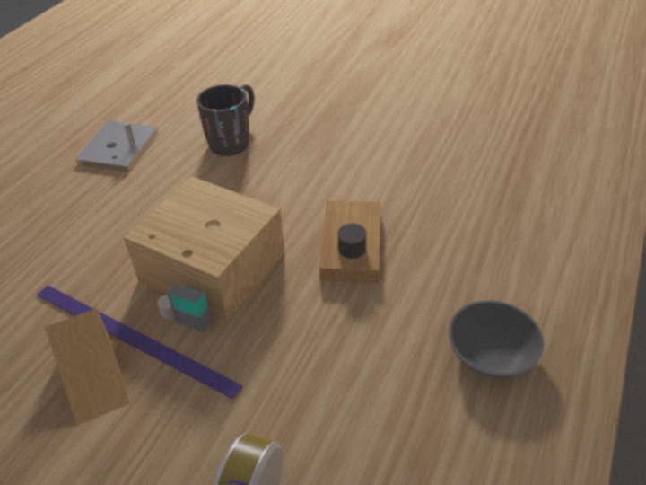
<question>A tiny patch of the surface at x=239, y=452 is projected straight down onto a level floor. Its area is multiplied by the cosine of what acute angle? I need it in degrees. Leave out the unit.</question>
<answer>12</answer>
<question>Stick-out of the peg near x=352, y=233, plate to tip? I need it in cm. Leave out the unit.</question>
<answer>2.6</answer>
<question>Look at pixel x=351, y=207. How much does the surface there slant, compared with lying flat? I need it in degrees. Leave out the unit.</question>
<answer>0</answer>
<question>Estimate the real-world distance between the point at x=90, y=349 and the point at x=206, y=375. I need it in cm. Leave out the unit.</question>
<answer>12.3</answer>
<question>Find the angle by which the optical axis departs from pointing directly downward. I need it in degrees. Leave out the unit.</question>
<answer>46</answer>
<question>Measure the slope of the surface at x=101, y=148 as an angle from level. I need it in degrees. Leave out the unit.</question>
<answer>1</answer>
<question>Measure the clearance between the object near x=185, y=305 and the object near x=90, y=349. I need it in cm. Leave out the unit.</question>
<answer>7.3</answer>
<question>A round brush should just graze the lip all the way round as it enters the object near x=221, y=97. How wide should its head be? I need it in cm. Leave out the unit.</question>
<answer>6.5</answer>
